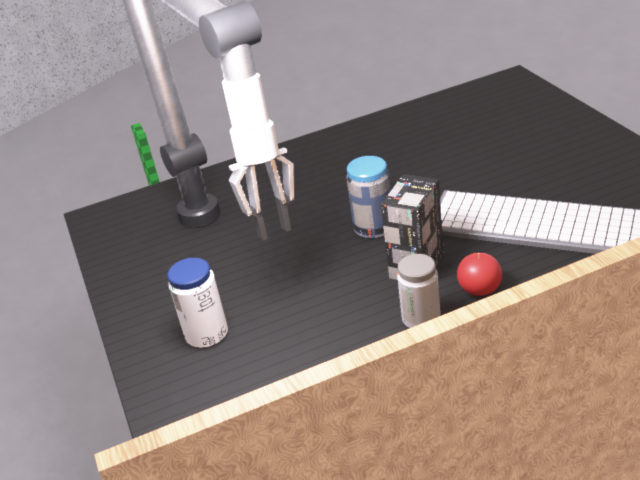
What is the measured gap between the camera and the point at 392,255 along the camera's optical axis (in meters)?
1.418

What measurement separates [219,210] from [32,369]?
1.349m

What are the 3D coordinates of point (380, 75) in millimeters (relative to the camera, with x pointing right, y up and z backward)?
(297, 807, -4120)

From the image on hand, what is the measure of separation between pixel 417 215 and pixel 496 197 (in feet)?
0.973

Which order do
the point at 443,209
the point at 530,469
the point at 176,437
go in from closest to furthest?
the point at 176,437 → the point at 530,469 → the point at 443,209

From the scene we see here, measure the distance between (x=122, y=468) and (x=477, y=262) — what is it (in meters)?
0.795

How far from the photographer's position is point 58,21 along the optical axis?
4.229 m

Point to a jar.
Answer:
(418, 289)

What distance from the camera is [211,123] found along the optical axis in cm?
395.3

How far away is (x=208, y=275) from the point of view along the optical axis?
131.4cm

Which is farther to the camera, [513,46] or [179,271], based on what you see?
[513,46]

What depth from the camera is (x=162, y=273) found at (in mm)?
1557

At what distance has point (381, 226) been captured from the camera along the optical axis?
1.534 meters

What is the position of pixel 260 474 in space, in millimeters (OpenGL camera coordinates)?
(-54, -212, -760)

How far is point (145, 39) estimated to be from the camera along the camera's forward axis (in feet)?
4.819

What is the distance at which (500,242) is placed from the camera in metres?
1.490

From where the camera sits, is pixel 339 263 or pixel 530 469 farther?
pixel 339 263

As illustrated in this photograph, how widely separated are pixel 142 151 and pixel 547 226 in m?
1.902
